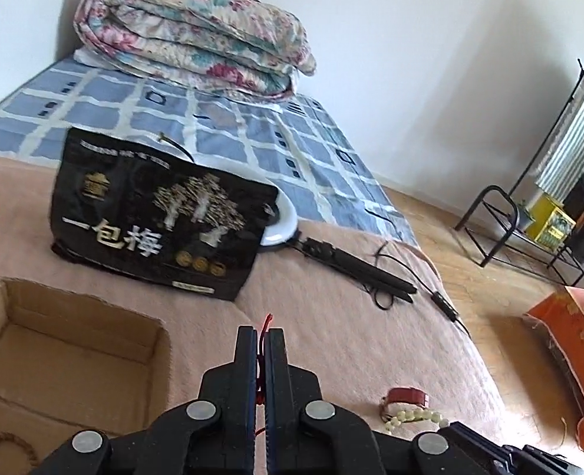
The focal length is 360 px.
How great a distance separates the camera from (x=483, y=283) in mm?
1674

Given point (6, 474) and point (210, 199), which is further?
point (210, 199)

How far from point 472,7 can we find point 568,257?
76.48 inches

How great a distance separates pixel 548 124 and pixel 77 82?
8.523ft

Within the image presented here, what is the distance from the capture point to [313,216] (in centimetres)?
70.8

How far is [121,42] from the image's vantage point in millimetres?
837

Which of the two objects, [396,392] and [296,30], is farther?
[296,30]

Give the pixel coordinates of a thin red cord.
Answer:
[267, 321]

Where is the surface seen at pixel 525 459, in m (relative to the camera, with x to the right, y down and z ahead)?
(0.165, 0.148, 0.176)

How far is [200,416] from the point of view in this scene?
0.07 metres

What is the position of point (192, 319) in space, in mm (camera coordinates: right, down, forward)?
(-108, 91, 384)

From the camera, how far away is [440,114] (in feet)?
5.89

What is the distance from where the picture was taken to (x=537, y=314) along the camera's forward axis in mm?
1501

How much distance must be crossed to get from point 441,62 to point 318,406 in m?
1.95

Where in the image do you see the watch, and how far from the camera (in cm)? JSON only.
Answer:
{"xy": [405, 397], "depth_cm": 36.6}

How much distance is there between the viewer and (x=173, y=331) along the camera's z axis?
0.36 metres

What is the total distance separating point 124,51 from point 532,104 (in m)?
2.23

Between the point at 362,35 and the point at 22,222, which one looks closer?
the point at 22,222

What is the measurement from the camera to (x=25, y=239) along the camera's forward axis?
34.3 cm
